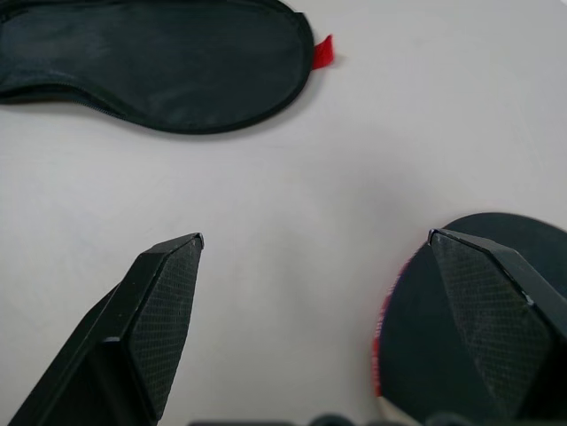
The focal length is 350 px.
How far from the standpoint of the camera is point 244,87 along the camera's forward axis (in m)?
0.254

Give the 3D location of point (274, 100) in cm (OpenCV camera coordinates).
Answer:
(-0.3, -7.9, 24.8)

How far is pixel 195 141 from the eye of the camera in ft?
0.784

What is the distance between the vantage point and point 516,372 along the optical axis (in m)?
0.066

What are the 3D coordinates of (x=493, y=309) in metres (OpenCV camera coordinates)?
(0.045, 0.020, 0.073)

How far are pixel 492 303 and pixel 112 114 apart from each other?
246 mm

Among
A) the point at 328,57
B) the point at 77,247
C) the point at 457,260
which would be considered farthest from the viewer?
the point at 328,57

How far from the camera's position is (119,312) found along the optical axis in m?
0.063

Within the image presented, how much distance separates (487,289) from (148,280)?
0.072 m

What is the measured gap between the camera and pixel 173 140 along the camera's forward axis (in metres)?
0.238

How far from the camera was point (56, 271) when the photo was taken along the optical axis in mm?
185

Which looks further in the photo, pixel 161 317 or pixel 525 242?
pixel 525 242

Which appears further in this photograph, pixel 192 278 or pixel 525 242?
pixel 525 242

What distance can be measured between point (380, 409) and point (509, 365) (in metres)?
0.109

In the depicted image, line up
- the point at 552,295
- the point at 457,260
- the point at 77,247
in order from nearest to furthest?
1. the point at 552,295
2. the point at 457,260
3. the point at 77,247

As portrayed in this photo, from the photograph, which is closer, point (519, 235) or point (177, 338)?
point (177, 338)

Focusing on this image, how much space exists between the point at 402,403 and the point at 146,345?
11.8 centimetres

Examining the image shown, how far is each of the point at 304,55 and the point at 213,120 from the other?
95 mm

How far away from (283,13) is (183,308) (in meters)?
0.288

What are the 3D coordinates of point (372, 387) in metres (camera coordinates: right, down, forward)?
(0.044, 0.082, 0.163)

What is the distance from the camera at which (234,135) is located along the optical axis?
9.59 inches

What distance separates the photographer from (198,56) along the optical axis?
0.881ft

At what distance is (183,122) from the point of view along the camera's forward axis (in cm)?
23.8
